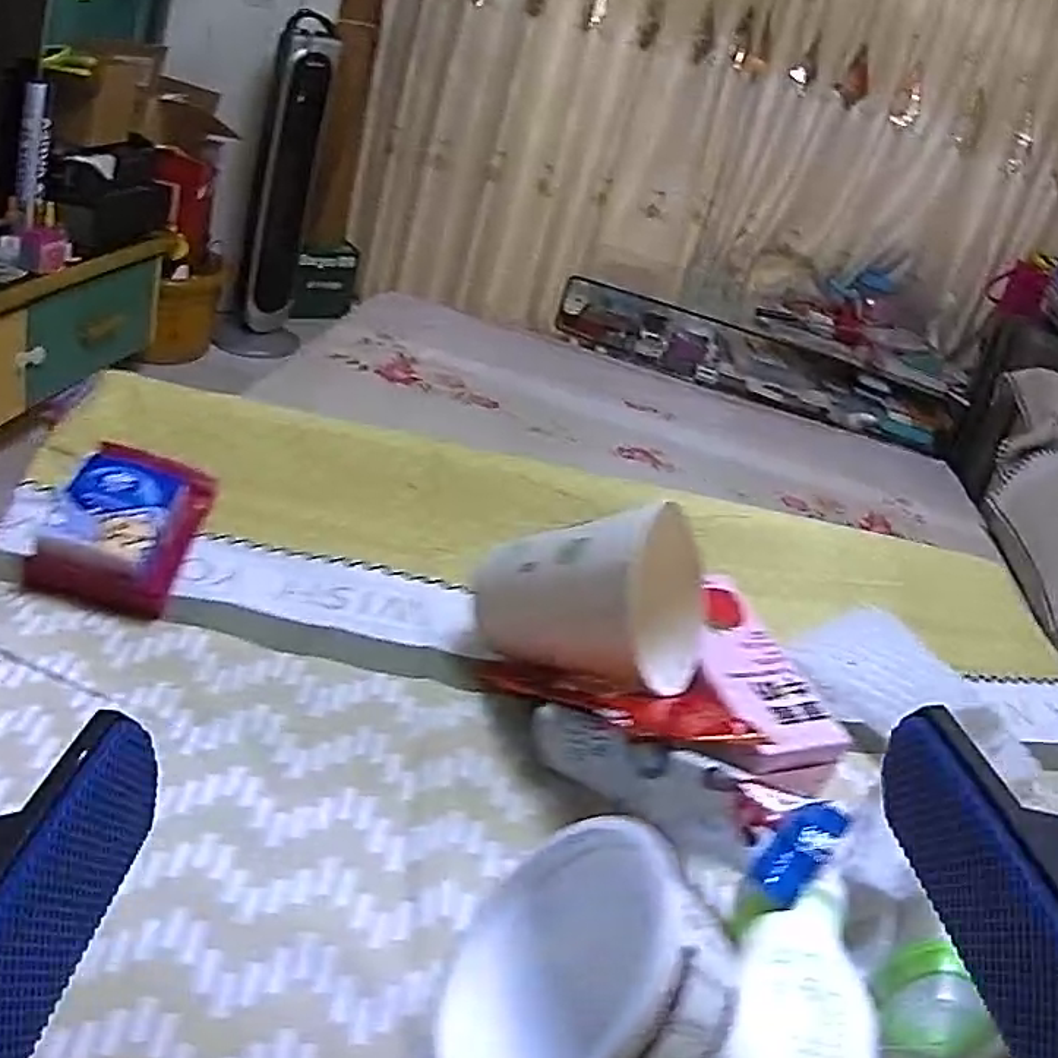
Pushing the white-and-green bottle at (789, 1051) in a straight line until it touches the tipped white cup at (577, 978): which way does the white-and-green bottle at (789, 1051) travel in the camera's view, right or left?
Left.
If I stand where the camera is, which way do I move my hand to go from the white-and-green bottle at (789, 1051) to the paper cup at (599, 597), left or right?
Left.
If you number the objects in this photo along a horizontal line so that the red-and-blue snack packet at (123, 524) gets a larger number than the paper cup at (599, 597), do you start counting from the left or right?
Right.
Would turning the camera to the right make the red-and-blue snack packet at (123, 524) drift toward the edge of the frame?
Yes.
